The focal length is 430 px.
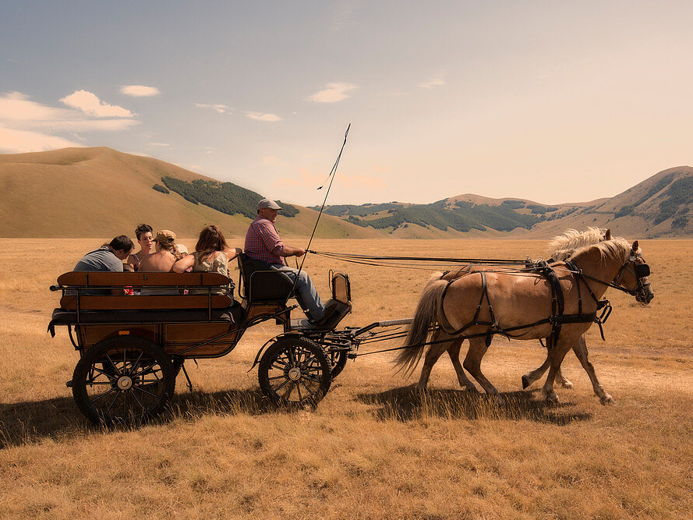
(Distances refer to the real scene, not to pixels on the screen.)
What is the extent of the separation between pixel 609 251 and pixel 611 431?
293 centimetres

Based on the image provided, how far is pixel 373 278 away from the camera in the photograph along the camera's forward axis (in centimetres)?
2881

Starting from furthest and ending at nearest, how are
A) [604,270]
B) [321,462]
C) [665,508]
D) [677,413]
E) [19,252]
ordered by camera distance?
[19,252]
[604,270]
[677,413]
[321,462]
[665,508]

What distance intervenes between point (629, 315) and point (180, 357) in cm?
1550

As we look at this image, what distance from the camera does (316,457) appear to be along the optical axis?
190 inches

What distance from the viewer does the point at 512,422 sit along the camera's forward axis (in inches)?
223

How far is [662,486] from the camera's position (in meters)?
3.96

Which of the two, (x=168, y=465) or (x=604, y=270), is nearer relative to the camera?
(x=168, y=465)

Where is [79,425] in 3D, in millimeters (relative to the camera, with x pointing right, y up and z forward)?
(-3531, -2199, 5981)

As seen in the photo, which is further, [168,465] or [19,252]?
[19,252]

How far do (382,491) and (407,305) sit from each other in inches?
555

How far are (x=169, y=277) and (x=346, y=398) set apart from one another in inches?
130

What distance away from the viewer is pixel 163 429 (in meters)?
5.84

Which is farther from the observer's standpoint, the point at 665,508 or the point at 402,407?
the point at 402,407

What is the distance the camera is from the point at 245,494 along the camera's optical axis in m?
4.25

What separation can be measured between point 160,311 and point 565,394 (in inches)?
254

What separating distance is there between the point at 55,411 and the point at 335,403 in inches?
160

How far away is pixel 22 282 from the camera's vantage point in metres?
23.1

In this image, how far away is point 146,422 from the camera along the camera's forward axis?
19.7 feet

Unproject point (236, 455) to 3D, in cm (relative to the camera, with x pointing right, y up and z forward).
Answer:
(-123, -221, 495)

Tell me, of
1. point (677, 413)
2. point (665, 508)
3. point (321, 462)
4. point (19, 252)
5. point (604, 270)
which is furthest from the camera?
point (19, 252)

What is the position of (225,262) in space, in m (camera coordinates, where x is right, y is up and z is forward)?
(-1.78, -0.04, 6.52)

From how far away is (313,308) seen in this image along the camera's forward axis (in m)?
6.67
